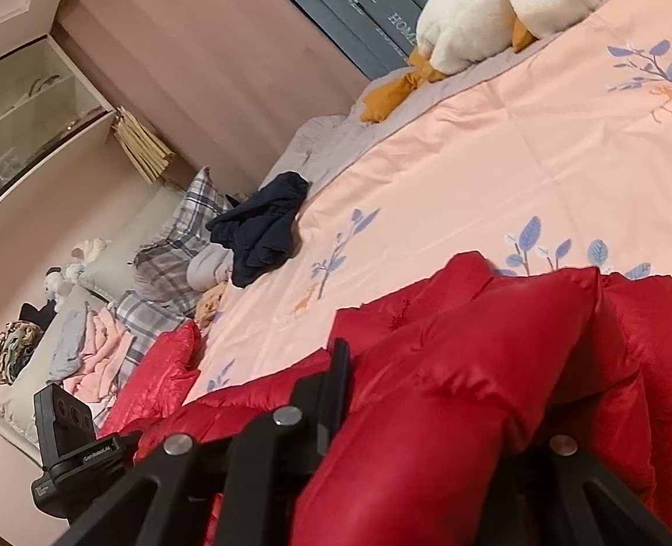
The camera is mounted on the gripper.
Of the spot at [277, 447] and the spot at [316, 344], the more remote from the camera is the spot at [316, 344].
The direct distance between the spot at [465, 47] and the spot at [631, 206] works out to 55.4 centimetres.
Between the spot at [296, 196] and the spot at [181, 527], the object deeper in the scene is the spot at [296, 196].
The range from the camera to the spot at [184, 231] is 134.0 centimetres.
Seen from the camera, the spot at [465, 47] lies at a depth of 58.7 centimetres.
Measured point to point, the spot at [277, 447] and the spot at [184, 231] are 141.3 centimetres apart.
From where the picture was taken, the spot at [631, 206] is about 21.3 centimetres away.
